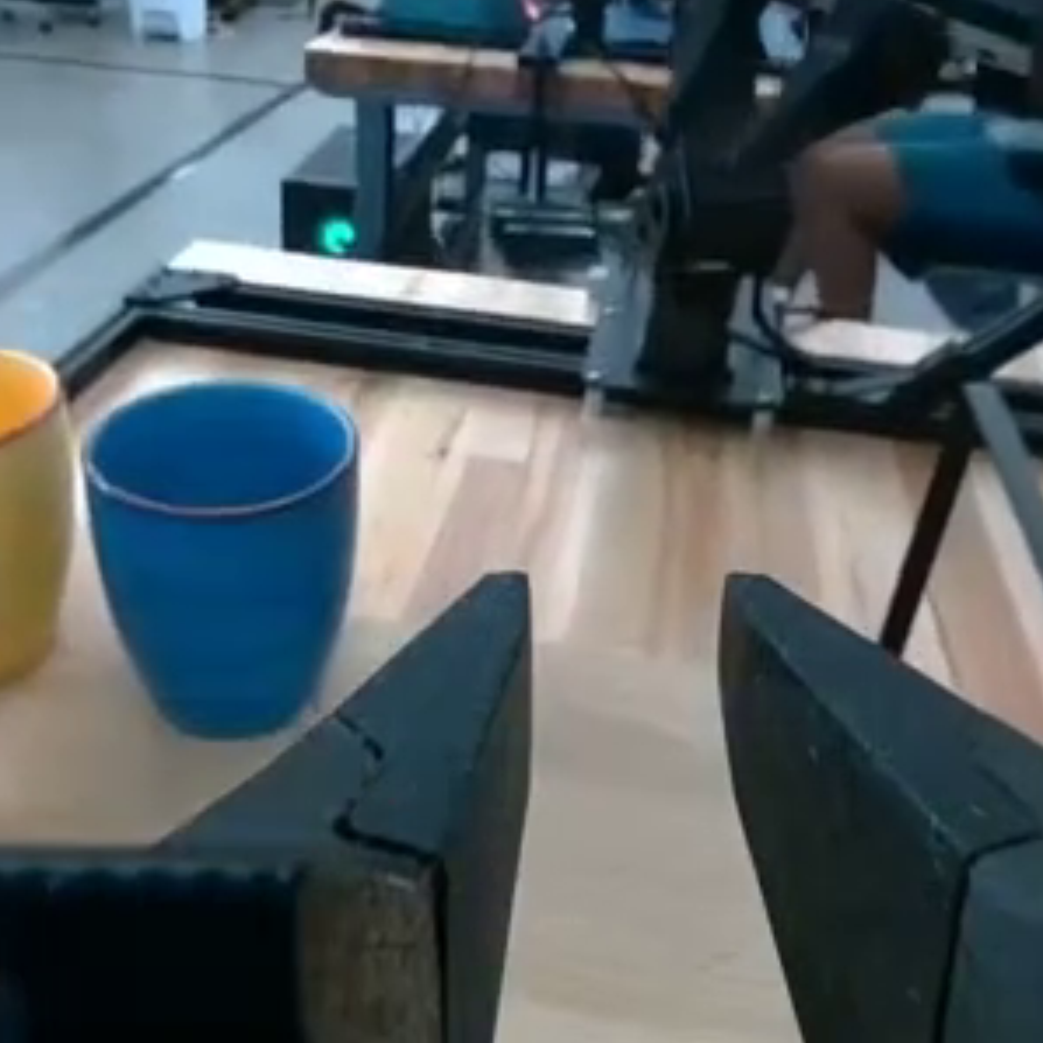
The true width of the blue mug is 3.1 in.
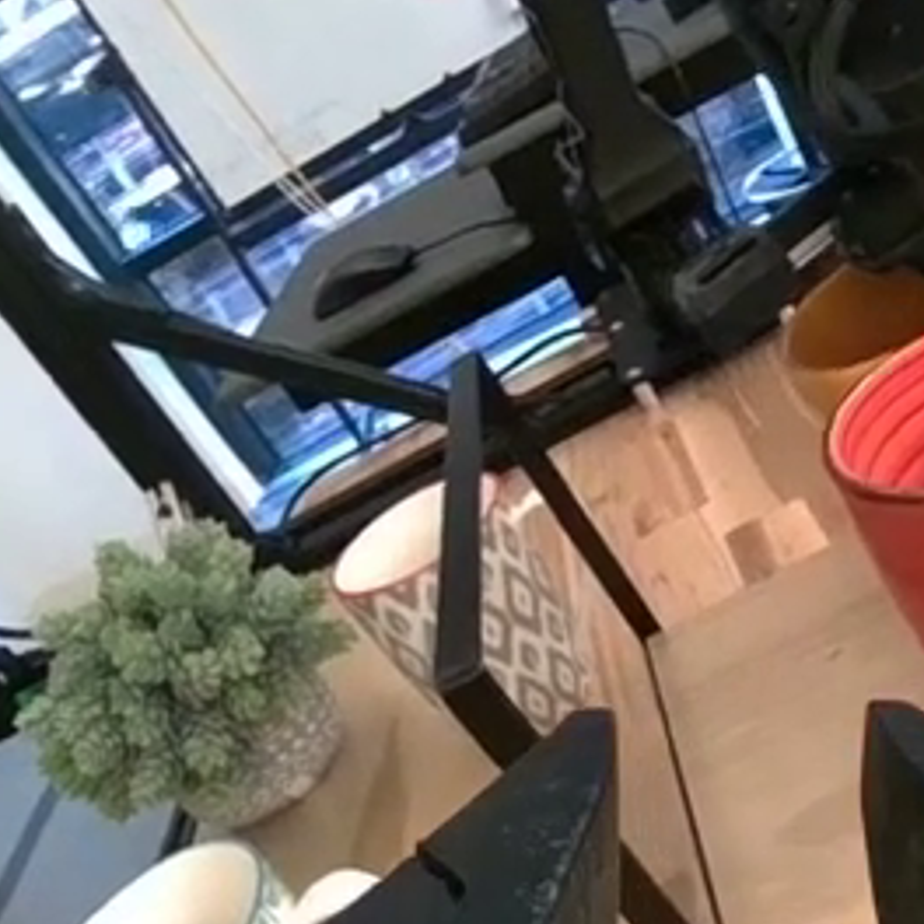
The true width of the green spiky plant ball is 4.0 in.
